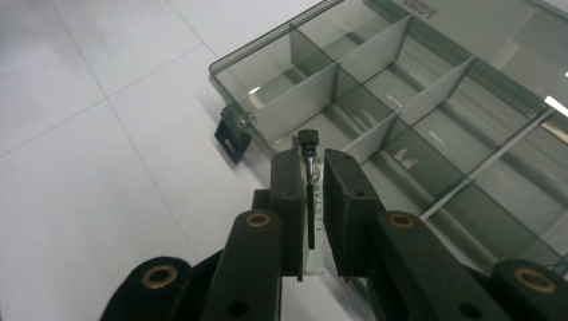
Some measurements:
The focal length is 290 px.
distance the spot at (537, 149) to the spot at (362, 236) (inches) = 7
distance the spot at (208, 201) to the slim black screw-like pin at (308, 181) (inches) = 5
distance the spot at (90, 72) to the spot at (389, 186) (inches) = 10
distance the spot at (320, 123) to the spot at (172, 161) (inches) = 4
